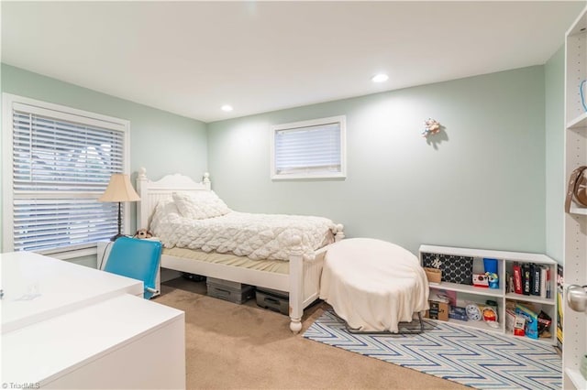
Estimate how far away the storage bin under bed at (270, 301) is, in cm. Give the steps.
Edges: (255, 297), (289, 304)
Actual span ≈ 35.5 cm
Span in the image = √((289 − 255)² + (304 − 297)²) = 35 px
Focal length ≈ 260 px
Depth = focal length × actual span / span in the image = 260 × 35.5 / 35 = 263.7 cm
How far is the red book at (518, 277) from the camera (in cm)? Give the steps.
Edges: (516, 263), (518, 294)
Actual span ≈ 26.2 cm
Span in the image = √((518 − 516)² + (294 − 263)²) = 31 px
Depth = focal length × actual span / span in the image = 260 × 26.2 / 31 = 219.7 cm
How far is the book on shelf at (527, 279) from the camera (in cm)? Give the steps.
Edges: (527, 263), (527, 295)
Actual span ≈ 27.2 cm
Span in the image = 295 − 263 = 32 px
Depth = focal length × actual span / span in the image = 260 × 27.2 / 32 = 221.0 cm
